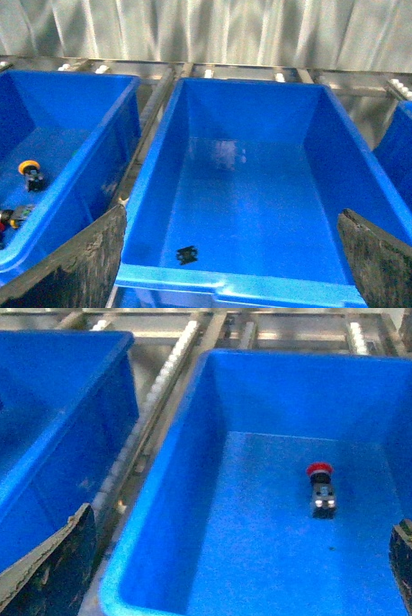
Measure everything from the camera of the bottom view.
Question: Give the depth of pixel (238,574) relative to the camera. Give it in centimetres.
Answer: That's 46.4cm.

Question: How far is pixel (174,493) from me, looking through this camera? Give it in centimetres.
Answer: That's 44.0cm.

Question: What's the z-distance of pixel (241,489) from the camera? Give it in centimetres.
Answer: Looks like 58.2cm.

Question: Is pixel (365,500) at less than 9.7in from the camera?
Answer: No

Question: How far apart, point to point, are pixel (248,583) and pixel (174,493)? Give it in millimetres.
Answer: About 147mm, straight-line.

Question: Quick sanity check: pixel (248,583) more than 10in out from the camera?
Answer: Yes

